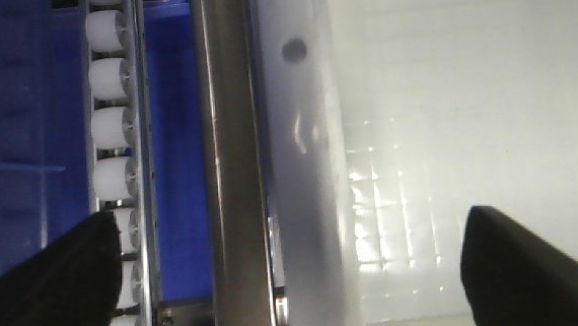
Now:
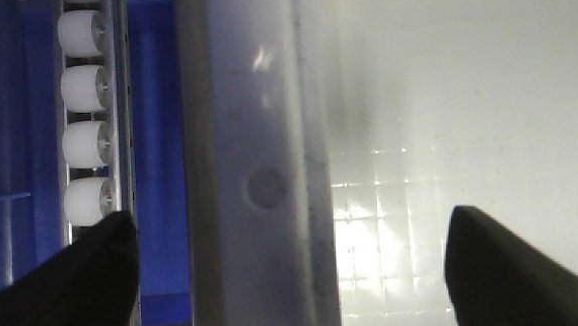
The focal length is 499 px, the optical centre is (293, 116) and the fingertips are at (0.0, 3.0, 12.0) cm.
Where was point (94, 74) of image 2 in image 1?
[117, 66]
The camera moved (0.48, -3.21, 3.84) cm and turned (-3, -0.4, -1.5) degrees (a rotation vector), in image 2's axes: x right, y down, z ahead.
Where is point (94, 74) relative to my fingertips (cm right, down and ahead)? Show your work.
Same point in image 1: (117, 66)
Lens distortion: small
Without the rotation = (117, 66) rotated by (3, 0.4, 1.5) degrees = (121, 35)
Shift in y = 35 - 74 = -39 px
Pixels from centre = 35 - 116 = -81 px
Depth = (focal length * move down - pixels from centre * move ahead) / shift = (499 * (-3.21) - (-81) * 3.84) / (-39) = (-1601.79 - (-311.04)) / (-39) = -1290.75 / (-39) = 33.1 cm
Right of the camera = (x - centre x) * depth / focal length = (94 - 293) * 33.1 / 499 = -13.2 cm
Down from the camera = (y - centre y) * depth / focal length = (74 - 116) * 33.1 / 499 = -2.8 cm
From the fingertips = (right, down, depth) - fingertips = (-13.2, -2.8, 33.1) - (0.0, 3.0, 12.0) = (-13.2, -5.8, 21.1) cm
If I closed now, would that point be between the fingertips? no
